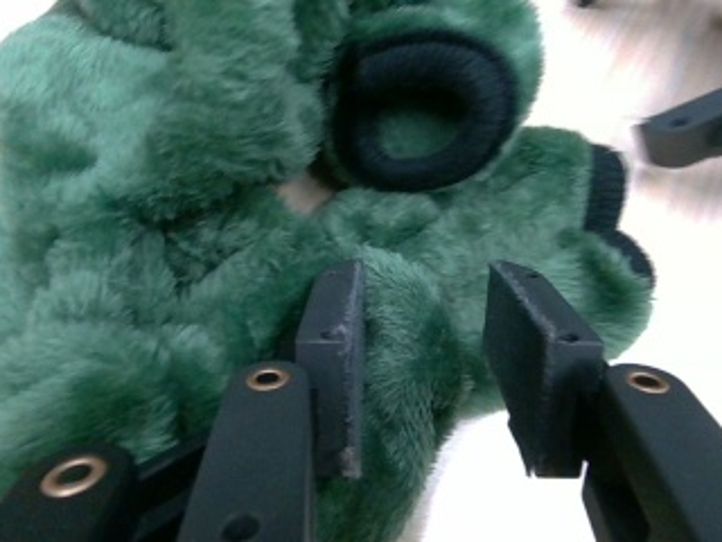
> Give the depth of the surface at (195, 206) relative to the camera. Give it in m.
About 0.101 meters.
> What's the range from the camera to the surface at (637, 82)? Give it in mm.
About 185 millimeters.
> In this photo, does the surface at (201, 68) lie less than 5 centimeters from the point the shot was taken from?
Nope.
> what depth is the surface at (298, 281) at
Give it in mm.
About 100 millimeters.
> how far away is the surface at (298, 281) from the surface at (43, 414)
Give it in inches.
About 1.9 inches.
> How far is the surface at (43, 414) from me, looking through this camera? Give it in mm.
About 76 millimeters.
